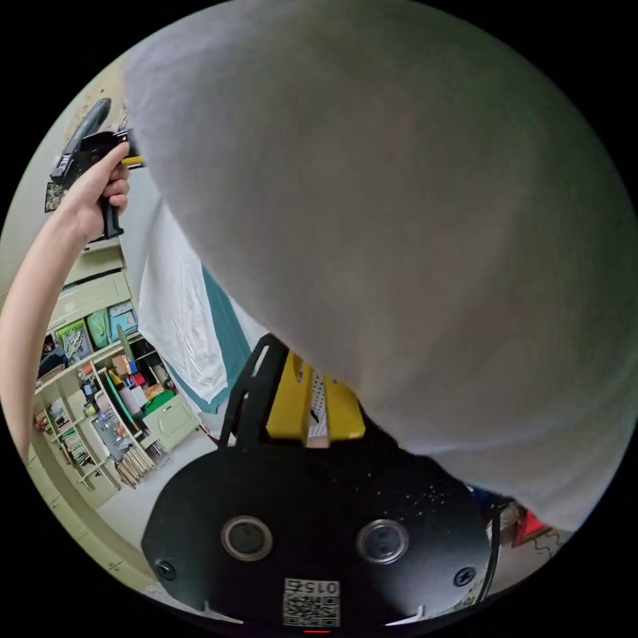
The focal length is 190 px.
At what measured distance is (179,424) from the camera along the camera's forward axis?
143.0cm

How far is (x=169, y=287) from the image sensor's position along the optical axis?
291mm

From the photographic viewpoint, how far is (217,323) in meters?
0.265

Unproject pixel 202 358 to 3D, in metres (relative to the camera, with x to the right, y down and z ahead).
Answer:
(-0.232, 0.068, 0.317)

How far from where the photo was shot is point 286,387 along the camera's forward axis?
0.238 ft

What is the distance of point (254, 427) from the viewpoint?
0.190 ft

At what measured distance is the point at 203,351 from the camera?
307 millimetres

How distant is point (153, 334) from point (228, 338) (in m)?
0.372

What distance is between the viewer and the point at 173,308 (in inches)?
12.06

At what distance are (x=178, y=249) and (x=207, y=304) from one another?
112 millimetres

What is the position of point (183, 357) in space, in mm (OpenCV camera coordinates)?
(-314, 78, 352)

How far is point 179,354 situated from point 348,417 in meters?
0.449

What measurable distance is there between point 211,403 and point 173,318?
206mm

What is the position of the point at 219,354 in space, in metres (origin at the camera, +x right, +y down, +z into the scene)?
(-0.174, 0.053, 0.290)

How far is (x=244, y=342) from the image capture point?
249 mm

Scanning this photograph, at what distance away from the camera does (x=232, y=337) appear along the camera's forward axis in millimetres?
259

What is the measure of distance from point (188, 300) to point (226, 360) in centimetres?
12.7
